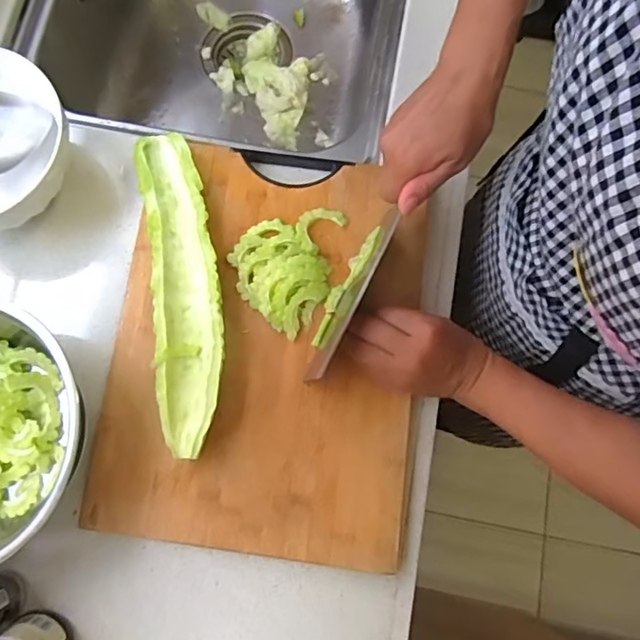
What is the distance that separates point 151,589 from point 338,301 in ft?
1.016

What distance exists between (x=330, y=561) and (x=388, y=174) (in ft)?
1.080

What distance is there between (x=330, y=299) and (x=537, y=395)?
191 millimetres

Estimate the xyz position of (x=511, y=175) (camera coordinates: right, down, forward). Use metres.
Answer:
(0.168, -0.130, 0.481)

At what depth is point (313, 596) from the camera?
450 mm

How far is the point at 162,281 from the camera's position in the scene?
0.452 m

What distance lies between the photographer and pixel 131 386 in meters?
0.455

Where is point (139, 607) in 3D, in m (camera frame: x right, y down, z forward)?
(-0.163, 0.255, 0.436)

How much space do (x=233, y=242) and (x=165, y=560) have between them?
30.2cm

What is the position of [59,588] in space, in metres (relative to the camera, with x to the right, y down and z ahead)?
(-0.245, 0.250, 0.451)

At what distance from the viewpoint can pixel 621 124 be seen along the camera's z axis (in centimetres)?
25.2

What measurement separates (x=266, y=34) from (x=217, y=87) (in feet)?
0.393

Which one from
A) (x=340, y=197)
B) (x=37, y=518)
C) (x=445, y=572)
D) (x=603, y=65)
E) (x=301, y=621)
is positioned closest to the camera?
(x=603, y=65)

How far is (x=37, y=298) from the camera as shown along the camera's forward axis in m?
0.564

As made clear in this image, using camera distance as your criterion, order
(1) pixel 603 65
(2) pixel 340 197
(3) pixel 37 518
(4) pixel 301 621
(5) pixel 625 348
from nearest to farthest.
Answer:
1. (1) pixel 603 65
2. (5) pixel 625 348
3. (3) pixel 37 518
4. (4) pixel 301 621
5. (2) pixel 340 197

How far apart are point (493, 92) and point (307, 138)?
0.412 meters

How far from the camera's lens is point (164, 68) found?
788 millimetres

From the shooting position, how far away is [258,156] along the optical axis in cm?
52.5

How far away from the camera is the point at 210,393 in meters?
0.423

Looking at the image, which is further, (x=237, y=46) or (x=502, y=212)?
(x=237, y=46)

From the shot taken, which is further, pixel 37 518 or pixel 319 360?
pixel 319 360

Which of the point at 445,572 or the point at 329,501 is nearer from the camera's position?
the point at 329,501

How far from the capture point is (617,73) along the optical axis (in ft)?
0.852
